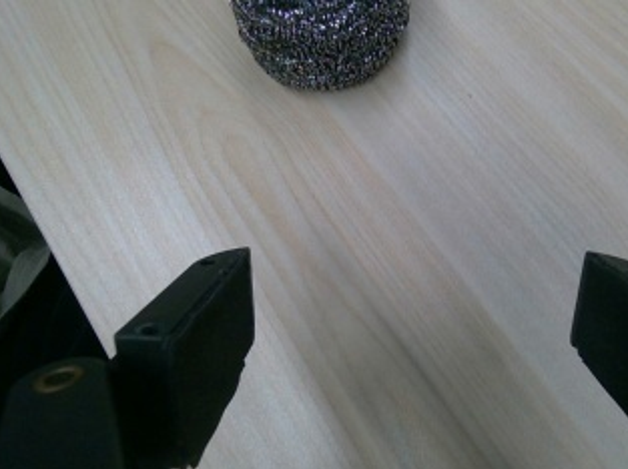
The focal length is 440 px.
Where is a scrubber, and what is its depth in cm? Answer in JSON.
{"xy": [322, 33], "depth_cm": 12.8}
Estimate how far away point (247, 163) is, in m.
0.152
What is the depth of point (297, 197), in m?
0.148
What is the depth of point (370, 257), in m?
0.143
